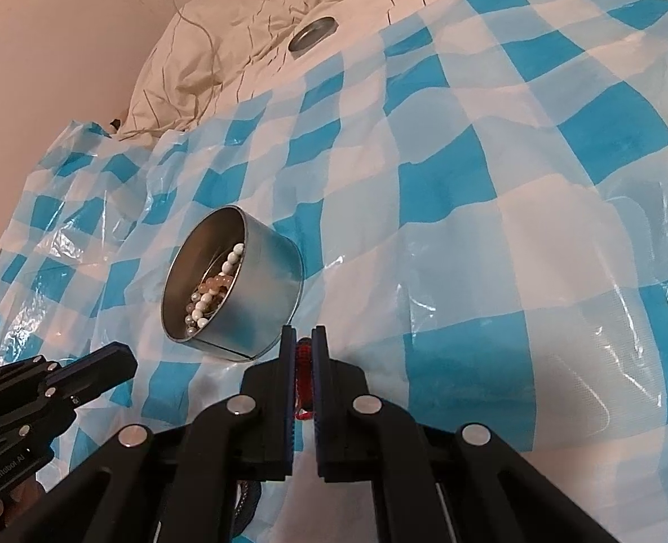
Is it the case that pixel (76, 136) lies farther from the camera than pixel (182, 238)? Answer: yes
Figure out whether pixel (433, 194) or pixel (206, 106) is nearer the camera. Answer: pixel (433, 194)
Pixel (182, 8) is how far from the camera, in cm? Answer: roughly 68.1 cm
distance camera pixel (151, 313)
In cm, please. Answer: roughly 29.7 cm
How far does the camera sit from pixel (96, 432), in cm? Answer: roughly 25.3 cm
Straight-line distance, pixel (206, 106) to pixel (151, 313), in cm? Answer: roughly 54.6 cm
